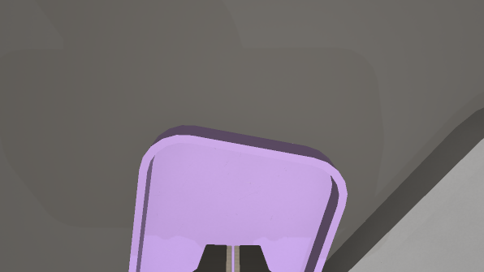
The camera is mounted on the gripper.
the tray at (234, 200) from gripper fingertips (cm): 2.4
the spot at (392, 92) offset from gripper (L/R) (cm; use signs: + is right): +5.7
fingertip-to-spot at (176, 260) lateral offset (cm; use signs: + is right): -2.5
the spot at (90, 36) offset from fingertips (cm; use signs: + is right and down and forward): (-5.1, -8.5, +1.3)
depth of the spot at (392, 92) (cm): 10.6
